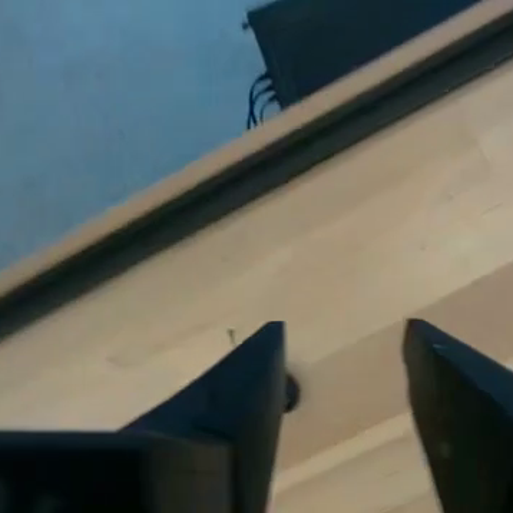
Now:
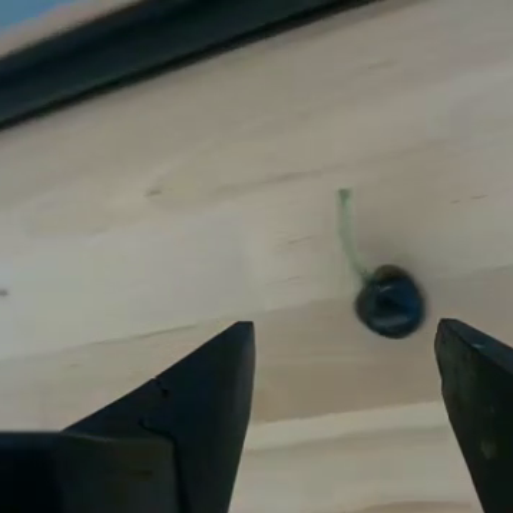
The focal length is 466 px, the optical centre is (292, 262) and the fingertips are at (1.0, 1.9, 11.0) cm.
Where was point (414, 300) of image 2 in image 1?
[293, 387]
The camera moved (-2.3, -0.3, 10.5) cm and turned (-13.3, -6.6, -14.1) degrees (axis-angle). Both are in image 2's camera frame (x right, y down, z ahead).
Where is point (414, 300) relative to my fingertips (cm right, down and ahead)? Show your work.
In image 1: (293, 387)
Lens distortion: small
With the camera's turn undone = (293, 387) rotated by (13.3, 6.6, 14.1) degrees = (329, 280)
Disparity in x = 329 - 414 = -85 px
Pixels from centre = 329 - 292 = 37 px
Depth = (focal length * move right - pixels from centre * move ahead) / disparity = (466 * (-2.3) - 37 * 10.5) / (-85) = (-1071.8 - 388.5) / (-85) = -1460.3 / (-85) = 17.2 cm
Right of the camera = (x - centre x) * depth / focal length = (414 - 292) * 17.2 / 466 = 4.5 cm
Down from the camera = (y - centre y) * depth / focal length = (300 - 262) * 17.2 / 466 = 1.4 cm
From the fingertips = (right, down, depth) - fingertips = (4.5, 1.4, 17.2) - (1.0, 1.9, 11.0) = (3.5, -0.5, 6.2) cm
Is that point where the fingertips would close? no
